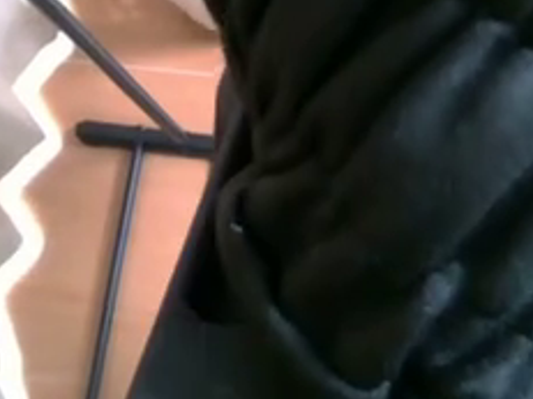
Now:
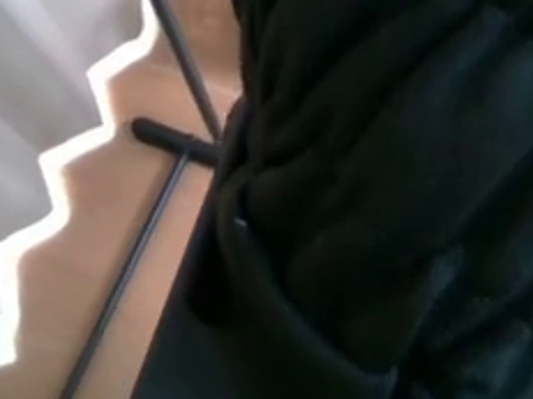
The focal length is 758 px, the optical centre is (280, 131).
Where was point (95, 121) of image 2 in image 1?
[38, 136]
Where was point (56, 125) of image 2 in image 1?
[0, 156]
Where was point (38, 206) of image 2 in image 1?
[7, 240]
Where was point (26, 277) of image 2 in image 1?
[16, 316]
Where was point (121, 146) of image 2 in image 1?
[72, 155]
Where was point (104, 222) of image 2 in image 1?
[78, 237]
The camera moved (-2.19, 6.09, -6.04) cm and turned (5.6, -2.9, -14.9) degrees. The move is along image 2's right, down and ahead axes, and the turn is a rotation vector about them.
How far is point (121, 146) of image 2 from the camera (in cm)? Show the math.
Match in image 1: (72, 155)
Lens distortion: small
Corrected for the turn = (72, 155) rotated by (-5.6, 2.9, 14.9) degrees = (103, 179)
Shift in y = 179 − 146 = 33 px
Pixels from centre = 179 − 131 = 48 px
Depth = (focal length × move down − pixels from centre × move ahead) ÷ shift = (758 × 6.09 − 48 × (-6.04)) ÷ 33 = (4616.22 − (-289.92)) ÷ 33 = 4906.14 ÷ 33 = 148.7 cm
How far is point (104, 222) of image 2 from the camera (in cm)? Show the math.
Match in image 1: (78, 237)
Lens distortion: small
Corrected for the turn = (78, 237) rotated by (-5.6, 2.9, 14.9) degrees = (85, 260)
Shift in y = 260 − 222 = 38 px
Pixels from centre = 260 − 131 = 129 px
Depth = (focal length × move down − pixels from centre × move ahead) ÷ shift = (758 × 6.09 − 129 × (-6.04)) ÷ 38 = (4616.22 − (-779.16)) ÷ 38 = 5395.38 ÷ 38 = 142.0 cm
